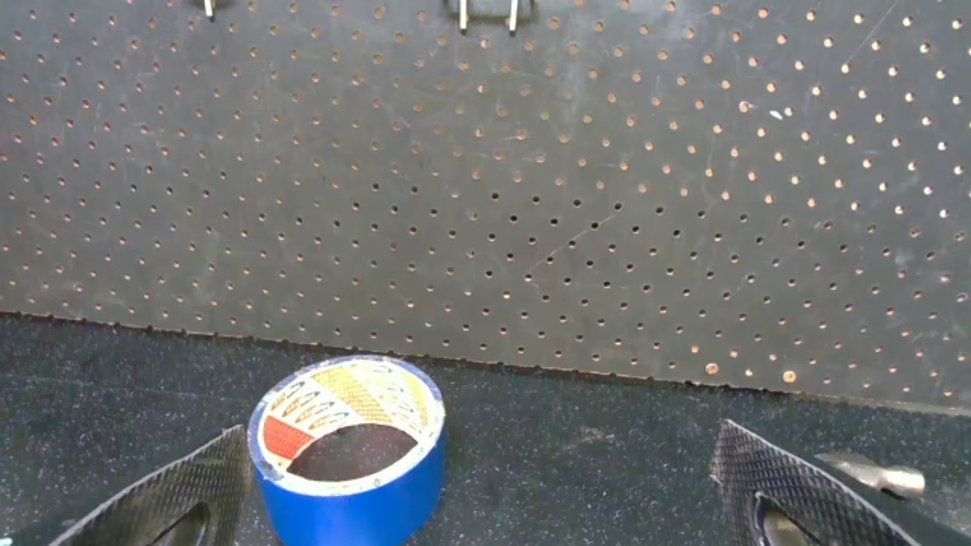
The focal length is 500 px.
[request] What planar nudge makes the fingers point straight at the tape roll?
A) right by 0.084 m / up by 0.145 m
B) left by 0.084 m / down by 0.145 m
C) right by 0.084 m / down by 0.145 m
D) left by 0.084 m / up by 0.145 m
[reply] B
